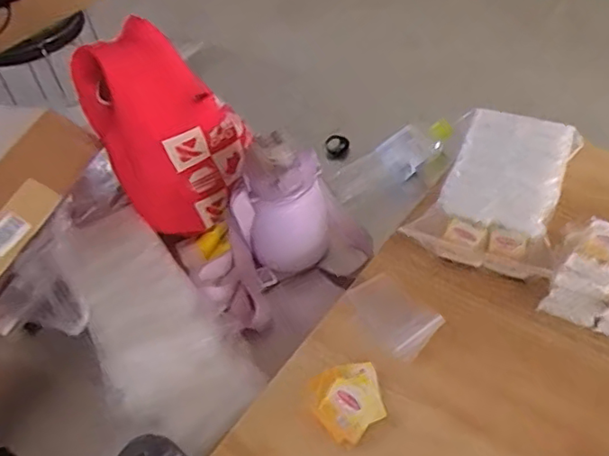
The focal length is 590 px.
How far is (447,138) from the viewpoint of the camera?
90.1cm

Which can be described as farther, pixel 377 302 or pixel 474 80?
pixel 474 80

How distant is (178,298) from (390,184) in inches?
13.61

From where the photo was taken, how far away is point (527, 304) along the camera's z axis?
0.662 metres

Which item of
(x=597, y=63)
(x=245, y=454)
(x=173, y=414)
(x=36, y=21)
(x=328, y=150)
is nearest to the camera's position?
(x=245, y=454)

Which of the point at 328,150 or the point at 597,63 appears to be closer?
the point at 328,150

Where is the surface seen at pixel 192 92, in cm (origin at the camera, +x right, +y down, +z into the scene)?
(-13.5, -16.3, 71.8)

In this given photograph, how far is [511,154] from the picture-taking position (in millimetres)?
724

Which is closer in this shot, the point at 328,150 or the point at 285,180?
the point at 285,180

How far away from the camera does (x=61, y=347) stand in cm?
74.0

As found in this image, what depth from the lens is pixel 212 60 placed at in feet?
3.988

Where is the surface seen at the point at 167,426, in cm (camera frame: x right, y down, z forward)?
(-14.5, 21.0, 62.6)

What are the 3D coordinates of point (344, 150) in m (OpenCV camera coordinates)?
(0.064, -0.123, 0.950)

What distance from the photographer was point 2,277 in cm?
66.7

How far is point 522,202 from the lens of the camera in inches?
26.08

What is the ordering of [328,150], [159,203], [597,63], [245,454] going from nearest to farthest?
1. [245,454]
2. [159,203]
3. [328,150]
4. [597,63]

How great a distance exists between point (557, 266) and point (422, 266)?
5.76 inches

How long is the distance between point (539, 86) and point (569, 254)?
169.2 centimetres

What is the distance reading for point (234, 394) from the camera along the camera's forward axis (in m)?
0.636

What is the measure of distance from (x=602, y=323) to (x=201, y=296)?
454mm

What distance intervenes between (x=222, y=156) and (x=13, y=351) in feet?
1.175

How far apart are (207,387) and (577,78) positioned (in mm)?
1939

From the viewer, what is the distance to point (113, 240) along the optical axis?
754 millimetres
